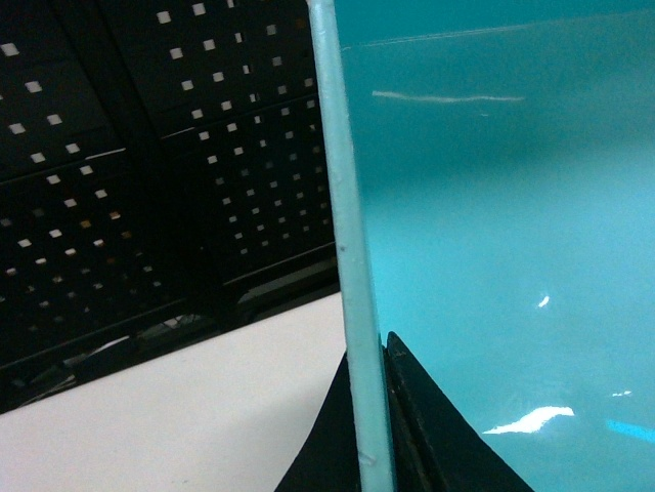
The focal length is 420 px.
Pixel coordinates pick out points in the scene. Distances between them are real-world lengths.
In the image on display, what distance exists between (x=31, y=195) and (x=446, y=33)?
1.722 ft

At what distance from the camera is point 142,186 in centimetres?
55.0

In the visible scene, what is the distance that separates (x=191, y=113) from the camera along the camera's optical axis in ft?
1.693

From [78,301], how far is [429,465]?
68.0 centimetres

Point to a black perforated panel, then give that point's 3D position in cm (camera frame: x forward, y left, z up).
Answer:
[155, 196], at (56.6, 25.0, 8.2)

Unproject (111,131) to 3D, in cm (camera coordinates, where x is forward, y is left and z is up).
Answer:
(48.8, 26.8, 14.7)

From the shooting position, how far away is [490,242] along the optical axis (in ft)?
0.541

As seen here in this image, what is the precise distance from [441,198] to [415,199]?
1.1 centimetres

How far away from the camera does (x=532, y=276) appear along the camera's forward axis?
0.163 metres

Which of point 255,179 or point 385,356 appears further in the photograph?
point 255,179

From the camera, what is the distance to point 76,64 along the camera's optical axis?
432mm

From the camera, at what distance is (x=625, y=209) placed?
0.173 metres

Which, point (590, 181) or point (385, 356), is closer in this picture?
point (385, 356)

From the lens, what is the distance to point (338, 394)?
0.076m

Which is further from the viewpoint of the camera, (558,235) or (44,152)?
(44,152)

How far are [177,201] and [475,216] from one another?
1.675 feet

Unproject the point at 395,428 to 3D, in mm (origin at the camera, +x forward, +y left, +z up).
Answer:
(77, -11, -33)

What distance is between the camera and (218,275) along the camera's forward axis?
0.704 m
